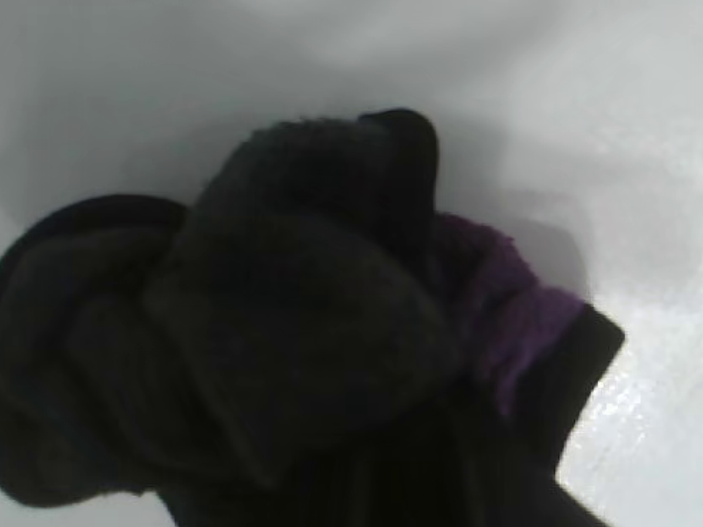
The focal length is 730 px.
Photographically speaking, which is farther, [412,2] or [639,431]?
[639,431]

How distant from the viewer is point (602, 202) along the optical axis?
0.445 ft

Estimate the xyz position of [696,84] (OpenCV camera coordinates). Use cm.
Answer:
(6.2, -3.2, 12.8)

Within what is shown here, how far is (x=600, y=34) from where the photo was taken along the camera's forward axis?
12.6 cm

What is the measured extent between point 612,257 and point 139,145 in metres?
0.092

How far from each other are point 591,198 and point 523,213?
0.013 m

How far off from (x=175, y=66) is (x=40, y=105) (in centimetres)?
2.5

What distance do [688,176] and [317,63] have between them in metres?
0.072

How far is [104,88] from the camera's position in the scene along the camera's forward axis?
13.2 cm

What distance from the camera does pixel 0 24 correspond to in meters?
0.128

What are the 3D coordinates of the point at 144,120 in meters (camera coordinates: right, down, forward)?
(-0.037, -0.026, 0.134)

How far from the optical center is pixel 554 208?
13.6 cm

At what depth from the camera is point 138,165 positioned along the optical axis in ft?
0.448

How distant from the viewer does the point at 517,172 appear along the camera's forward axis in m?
0.134

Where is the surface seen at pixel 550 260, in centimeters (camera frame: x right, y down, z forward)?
(3.9, -0.1, 14.0)

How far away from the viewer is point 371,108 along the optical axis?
0.430ft

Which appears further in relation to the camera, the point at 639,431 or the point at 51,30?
the point at 639,431

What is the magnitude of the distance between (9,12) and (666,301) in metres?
0.132

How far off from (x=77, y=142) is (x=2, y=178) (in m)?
0.015

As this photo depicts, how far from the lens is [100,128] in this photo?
5.29 inches
